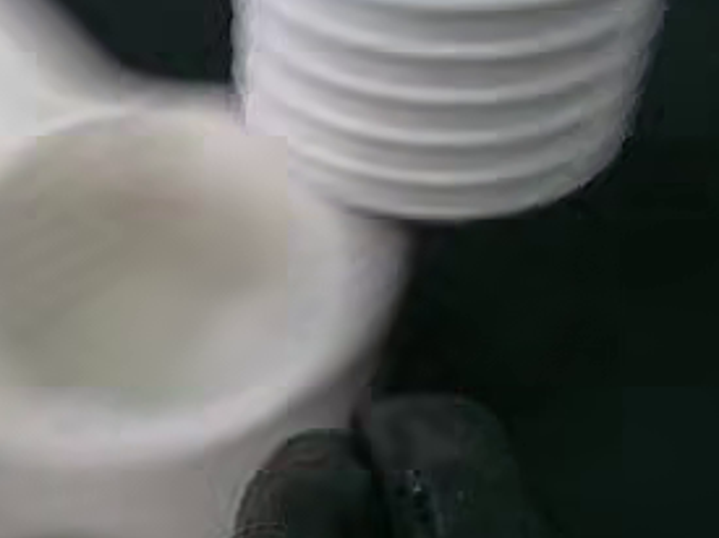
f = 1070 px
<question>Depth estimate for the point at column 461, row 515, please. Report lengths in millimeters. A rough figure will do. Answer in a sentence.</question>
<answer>In camera coordinates, the point at column 461, row 515 has a depth of 70 mm.</answer>
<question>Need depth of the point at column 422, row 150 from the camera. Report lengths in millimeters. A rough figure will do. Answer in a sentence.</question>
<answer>The distance between the lens and the point at column 422, row 150 is 149 mm.</answer>
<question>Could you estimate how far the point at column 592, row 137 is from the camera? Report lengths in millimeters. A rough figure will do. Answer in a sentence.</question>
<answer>The distance between the lens and the point at column 592, row 137 is 156 mm.</answer>
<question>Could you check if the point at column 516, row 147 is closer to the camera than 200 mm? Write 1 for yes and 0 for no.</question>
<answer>1</answer>
